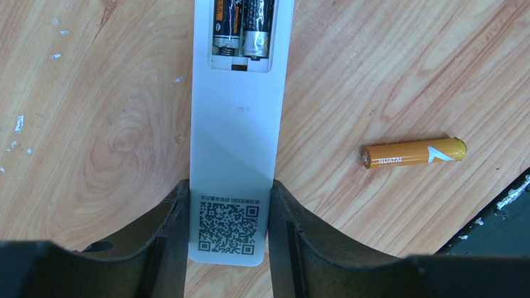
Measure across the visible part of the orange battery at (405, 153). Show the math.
Real size ~ 4.5 cm
Edge pixels: (361, 158), (466, 148)
Size in the image = sqrt((466 - 361)**2 + (158 - 148)**2) = 105 px
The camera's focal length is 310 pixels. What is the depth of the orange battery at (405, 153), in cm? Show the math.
Depth = focal length * real size / size in the image = 310 * 4.5 / 105 = 13.3 cm
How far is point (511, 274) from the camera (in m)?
0.032
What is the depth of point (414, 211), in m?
0.156
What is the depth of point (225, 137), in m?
0.122
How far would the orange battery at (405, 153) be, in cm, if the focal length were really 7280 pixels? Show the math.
Depth = focal length * real size / size in the image = 7280 * 4.5 / 105 = 312.0 cm
